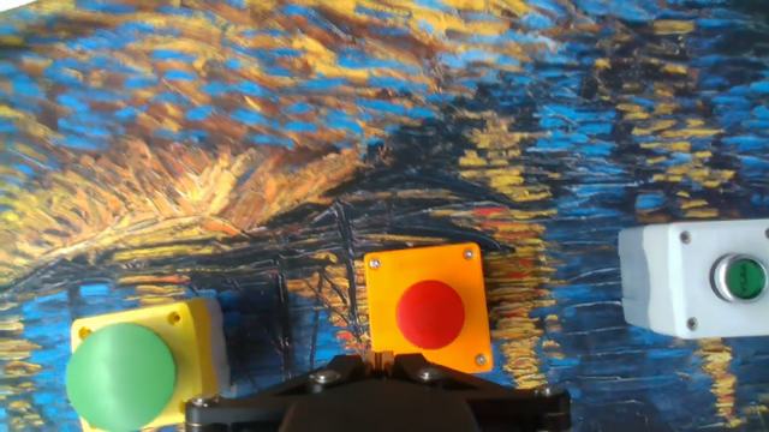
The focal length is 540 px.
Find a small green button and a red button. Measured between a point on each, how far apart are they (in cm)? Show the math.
Small green button: at (746, 274), depth ≈ 31.6 cm
Red button: at (430, 306), depth ≈ 30.7 cm
Offset across the image ≈ 18.5 cm
Depth offset = 31.6 − 30.7 = 0.9 cm
Total distance = √(offset across the image² + depth offset²) = √(18.5² + 0.9²) = 18.5 cm
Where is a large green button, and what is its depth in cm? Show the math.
Position in the image: (121, 367)
Edge pixels: (66, 378), (176, 378)
Apparent span = 176 − 66 = 110 px
Actual span ≈ 5.9 cm
Distance = focal length × actual span ÷ apparent span = 540 × 5.9 ÷ 110 = 29.0 cm
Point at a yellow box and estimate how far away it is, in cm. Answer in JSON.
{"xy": [185, 322], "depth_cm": 32.5}
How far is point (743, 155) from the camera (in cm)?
40.7
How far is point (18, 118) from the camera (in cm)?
39.8
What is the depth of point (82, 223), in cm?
39.2
